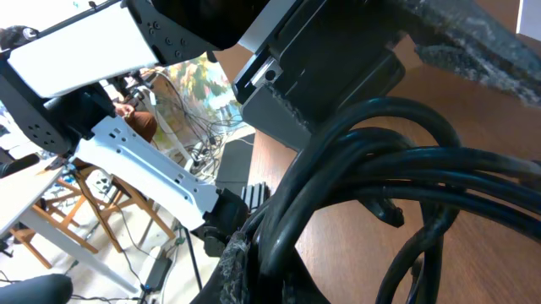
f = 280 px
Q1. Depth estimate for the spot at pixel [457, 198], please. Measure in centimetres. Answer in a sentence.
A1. Along the camera's viewing axis, the spot at pixel [457, 198] is 8.6 cm out.

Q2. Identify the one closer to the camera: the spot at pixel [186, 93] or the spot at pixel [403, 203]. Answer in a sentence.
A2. Of the spot at pixel [186, 93] and the spot at pixel [403, 203], nearest the camera position is the spot at pixel [403, 203].

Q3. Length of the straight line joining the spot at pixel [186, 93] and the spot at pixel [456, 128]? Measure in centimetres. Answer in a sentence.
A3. The straight-line distance between the spot at pixel [186, 93] and the spot at pixel [456, 128] is 257.4 cm.

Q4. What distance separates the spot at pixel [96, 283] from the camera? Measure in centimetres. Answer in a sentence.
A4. From the lens, the spot at pixel [96, 283] is about 199.4 cm away.

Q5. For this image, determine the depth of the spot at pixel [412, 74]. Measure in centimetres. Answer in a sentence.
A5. The camera is separated from the spot at pixel [412, 74] by 82.8 cm.

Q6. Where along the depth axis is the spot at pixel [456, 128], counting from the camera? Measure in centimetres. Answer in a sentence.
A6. Measured from the camera, the spot at pixel [456, 128] is 58.8 cm away.

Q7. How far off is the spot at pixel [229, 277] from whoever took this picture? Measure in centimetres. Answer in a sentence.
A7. Measured from the camera, the spot at pixel [229, 277] is 6.5 cm away.

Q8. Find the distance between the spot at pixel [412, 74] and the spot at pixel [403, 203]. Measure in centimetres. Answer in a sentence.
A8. The real-world distance between the spot at pixel [412, 74] and the spot at pixel [403, 203] is approximately 50.3 cm.

